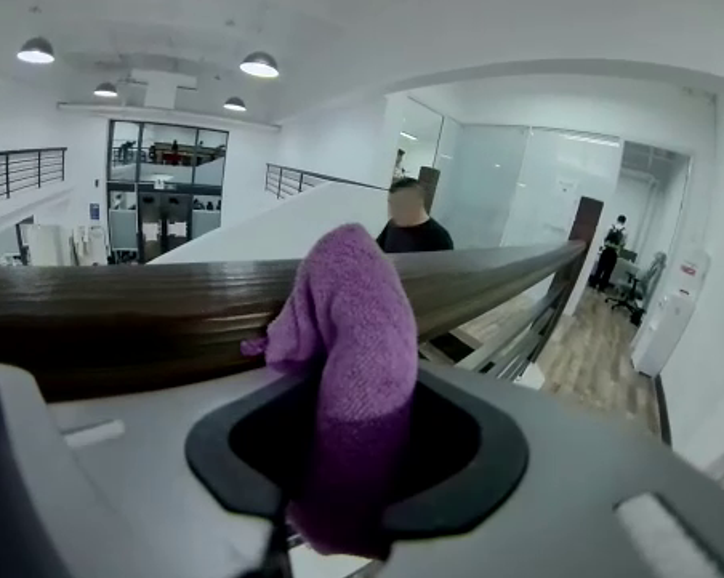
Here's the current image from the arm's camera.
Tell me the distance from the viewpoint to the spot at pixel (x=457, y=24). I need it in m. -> 1.142 meters
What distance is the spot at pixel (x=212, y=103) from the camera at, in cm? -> 429.3 centimeters
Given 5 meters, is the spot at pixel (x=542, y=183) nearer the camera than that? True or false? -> True
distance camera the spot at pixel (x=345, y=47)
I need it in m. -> 2.276 meters
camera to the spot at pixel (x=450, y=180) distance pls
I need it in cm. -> 362.5 centimeters
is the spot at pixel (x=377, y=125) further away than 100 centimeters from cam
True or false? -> True
